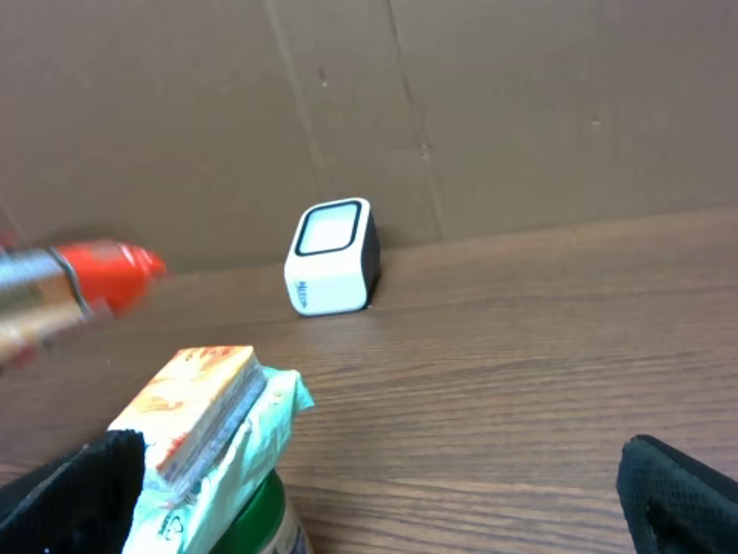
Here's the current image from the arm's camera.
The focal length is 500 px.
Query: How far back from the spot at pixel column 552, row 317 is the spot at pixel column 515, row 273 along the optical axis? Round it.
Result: Something like 0.09 m.
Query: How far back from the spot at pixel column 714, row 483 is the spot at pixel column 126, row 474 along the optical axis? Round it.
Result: Something like 0.02 m.
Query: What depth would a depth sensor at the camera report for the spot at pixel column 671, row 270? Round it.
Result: The camera is 0.45 m from the spot at pixel column 671, row 270.
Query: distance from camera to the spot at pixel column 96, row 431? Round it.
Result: About 0.47 m.
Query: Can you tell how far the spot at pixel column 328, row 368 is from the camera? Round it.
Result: I'd estimate 0.46 m.
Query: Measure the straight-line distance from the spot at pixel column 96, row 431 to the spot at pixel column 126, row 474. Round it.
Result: ~0.45 m
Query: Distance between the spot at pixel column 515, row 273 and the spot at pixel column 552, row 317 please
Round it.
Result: I get 0.10 m.
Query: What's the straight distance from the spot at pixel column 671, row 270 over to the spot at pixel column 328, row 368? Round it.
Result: Around 0.33 m, point to point.
